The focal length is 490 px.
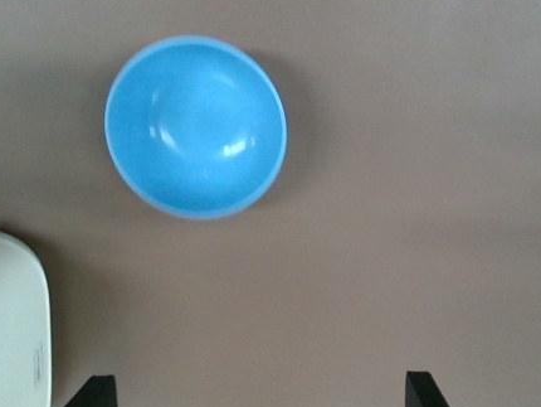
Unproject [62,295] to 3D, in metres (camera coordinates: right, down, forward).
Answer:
(-0.201, 0.089, 0.482)

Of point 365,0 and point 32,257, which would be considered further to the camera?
point 32,257

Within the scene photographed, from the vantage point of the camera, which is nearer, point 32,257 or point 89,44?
point 89,44

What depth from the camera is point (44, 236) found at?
18.17 inches

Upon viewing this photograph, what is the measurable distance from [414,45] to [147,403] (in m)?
0.440

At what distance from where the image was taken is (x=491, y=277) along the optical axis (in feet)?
1.502

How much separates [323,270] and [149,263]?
165 mm

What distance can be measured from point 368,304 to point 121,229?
0.244 m

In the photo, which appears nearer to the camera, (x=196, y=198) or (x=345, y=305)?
(x=196, y=198)

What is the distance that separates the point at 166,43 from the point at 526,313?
41.3cm

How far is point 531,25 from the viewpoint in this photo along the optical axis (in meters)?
0.382

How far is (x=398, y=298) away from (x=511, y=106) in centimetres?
20.3

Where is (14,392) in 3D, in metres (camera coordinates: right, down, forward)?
(-0.216, 0.160, 0.422)

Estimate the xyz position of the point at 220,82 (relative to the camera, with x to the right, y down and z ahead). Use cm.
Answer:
(-4.0, -9.8, 39.7)

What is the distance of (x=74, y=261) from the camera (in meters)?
0.469

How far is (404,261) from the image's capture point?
1.495 ft

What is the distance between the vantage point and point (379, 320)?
0.478m

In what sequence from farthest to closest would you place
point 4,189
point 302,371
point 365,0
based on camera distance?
point 302,371 > point 4,189 > point 365,0

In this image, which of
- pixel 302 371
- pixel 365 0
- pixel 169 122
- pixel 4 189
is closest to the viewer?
pixel 365 0

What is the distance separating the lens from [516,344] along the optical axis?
48.1 cm

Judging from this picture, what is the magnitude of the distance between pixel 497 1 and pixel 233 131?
237 millimetres

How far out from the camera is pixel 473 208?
0.436 m

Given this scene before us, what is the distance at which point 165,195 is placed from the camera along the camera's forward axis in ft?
1.290
